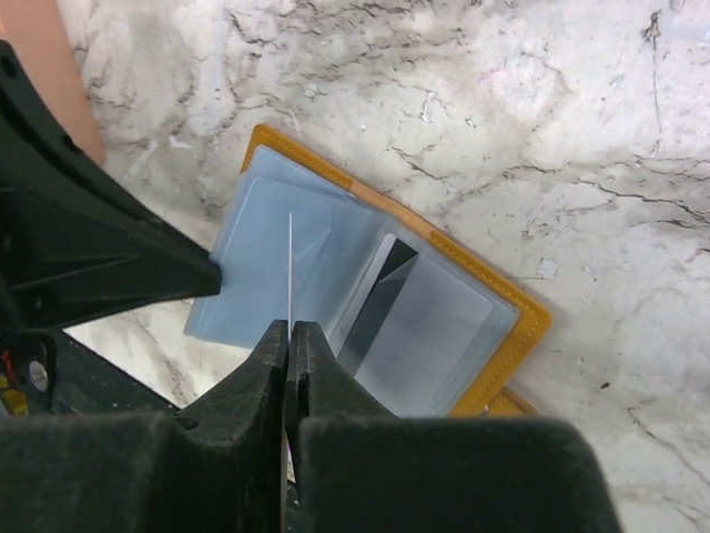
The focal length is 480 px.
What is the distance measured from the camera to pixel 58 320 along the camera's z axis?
18.5 cm

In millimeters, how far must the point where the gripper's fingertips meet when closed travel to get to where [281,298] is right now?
78

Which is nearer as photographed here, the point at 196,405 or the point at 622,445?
the point at 196,405

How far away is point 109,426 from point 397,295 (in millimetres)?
179

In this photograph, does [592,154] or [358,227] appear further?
[358,227]

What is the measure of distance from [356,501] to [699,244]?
0.176 metres

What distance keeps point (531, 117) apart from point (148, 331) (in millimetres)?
272

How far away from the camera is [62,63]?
0.988 feet

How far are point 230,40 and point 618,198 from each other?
19.3 cm

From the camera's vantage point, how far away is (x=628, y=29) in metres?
0.162

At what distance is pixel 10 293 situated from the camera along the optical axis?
0.551 ft

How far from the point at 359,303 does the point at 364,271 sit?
0.015 metres

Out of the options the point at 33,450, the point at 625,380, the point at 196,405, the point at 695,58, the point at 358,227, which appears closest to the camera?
the point at 33,450

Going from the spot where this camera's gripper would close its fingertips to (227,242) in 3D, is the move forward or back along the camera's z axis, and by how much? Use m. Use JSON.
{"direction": "forward", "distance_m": 0.056}

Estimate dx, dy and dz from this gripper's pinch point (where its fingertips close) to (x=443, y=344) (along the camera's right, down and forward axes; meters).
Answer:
(0.054, 0.013, 0.053)

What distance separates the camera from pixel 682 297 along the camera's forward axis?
16.9 cm

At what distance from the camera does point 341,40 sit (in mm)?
212

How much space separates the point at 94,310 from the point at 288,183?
96 millimetres

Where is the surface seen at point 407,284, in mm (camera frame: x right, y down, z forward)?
(22, 8, 204)

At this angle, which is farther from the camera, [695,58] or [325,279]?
[325,279]

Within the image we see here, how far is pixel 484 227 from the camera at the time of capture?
0.646 ft

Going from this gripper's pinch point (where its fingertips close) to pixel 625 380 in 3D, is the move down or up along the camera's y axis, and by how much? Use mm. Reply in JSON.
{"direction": "down", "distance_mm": 22}

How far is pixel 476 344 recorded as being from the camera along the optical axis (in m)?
0.196

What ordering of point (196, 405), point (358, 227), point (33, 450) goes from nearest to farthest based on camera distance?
point (33, 450)
point (196, 405)
point (358, 227)

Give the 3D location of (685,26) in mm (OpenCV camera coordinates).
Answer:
(101, -74, 155)

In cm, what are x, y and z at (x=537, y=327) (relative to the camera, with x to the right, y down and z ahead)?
(7.0, 2.3, 19.1)

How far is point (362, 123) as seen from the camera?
21.4 centimetres
